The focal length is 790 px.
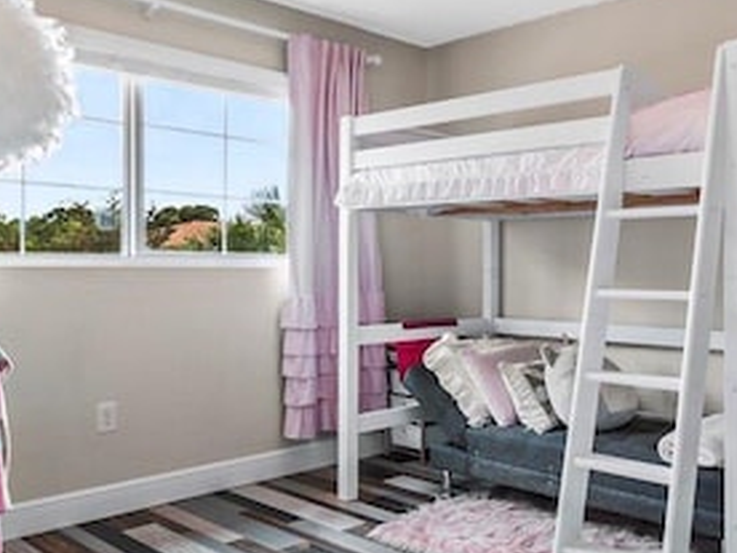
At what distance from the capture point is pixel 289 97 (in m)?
3.96

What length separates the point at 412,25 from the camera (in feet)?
13.9

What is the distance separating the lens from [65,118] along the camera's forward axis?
2.08m

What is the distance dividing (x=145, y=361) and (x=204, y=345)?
0.27 meters

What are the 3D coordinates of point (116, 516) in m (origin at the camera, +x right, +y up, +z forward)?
(-1.01, -1.00, 3.53)

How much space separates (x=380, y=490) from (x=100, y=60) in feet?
7.30

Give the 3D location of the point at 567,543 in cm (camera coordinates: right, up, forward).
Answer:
(59, -78, 223)

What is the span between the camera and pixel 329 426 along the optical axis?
4.07 m

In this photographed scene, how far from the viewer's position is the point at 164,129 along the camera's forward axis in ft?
12.3

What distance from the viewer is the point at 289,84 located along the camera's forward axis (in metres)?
3.96

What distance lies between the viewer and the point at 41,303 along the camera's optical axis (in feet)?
11.1

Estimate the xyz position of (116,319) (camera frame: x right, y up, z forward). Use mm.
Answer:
(-1022, -180, 3564)

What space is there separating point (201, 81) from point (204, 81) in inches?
0.5

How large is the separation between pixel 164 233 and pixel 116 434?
0.89 metres

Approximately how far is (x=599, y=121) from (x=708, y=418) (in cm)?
125

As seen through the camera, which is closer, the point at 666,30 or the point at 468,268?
the point at 666,30

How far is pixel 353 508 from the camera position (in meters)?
3.46

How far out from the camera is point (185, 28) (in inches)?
146

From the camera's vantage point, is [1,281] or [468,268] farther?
[468,268]

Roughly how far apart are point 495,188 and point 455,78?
1867 millimetres
